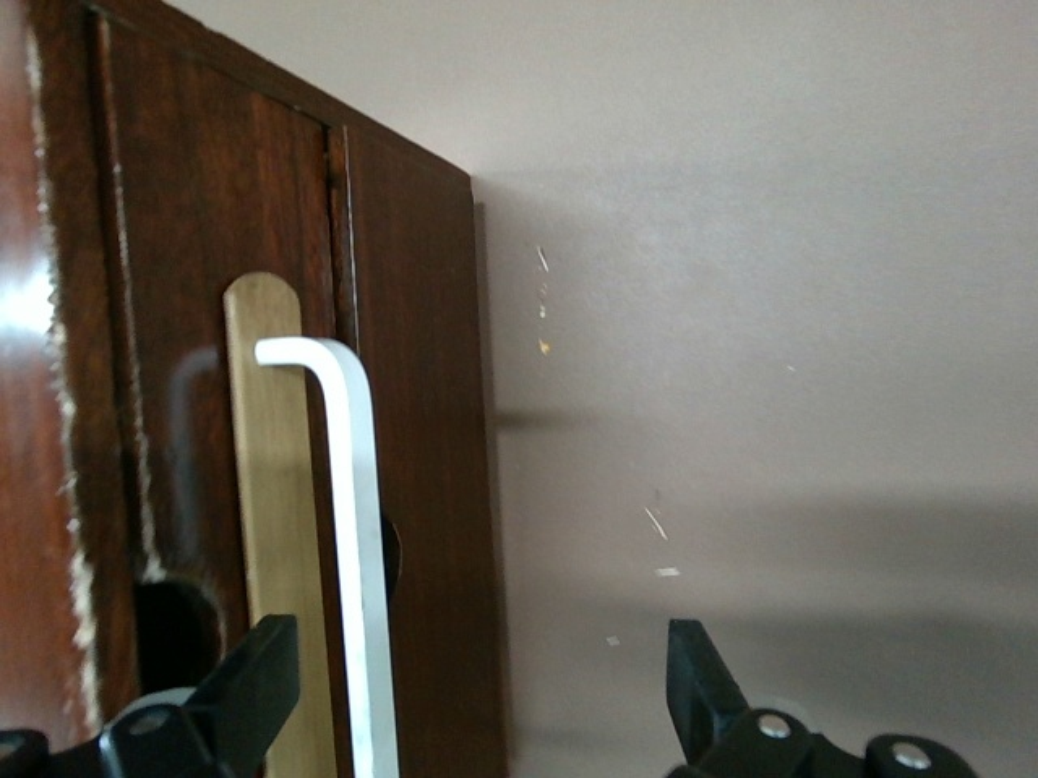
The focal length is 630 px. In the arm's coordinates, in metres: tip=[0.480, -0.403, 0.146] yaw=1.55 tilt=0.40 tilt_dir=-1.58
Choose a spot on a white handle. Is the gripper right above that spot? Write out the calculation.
White handle: at (341, 373)
Going straight down, the gripper lands at: (627, 493)
Error right in the image: about -0.045 m
Error up in the image: about 0.067 m
Image right, in the arm's axes = (cos(yaw), sin(yaw)) = (cos(1.55), sin(1.55)) = (0.021, 1.000)
Image up, in the arm's axes = (-sin(yaw), cos(yaw)) = (-1.000, 0.021)
Move = error right * image right + error up * image up = -0.045 * (0.021, 1.000) + 0.067 * (-1.000, 0.021) = (-0.068, -0.044) m
Target = tip + move = (0.480, -0.403) + (-0.068, -0.044) = (0.412, -0.447) m
Distance to move = sqrt((-0.068)^2 + (-0.044)^2) = 0.081 m
Lined up (within 0.02 m)? 0.081 >= 0.02, so no
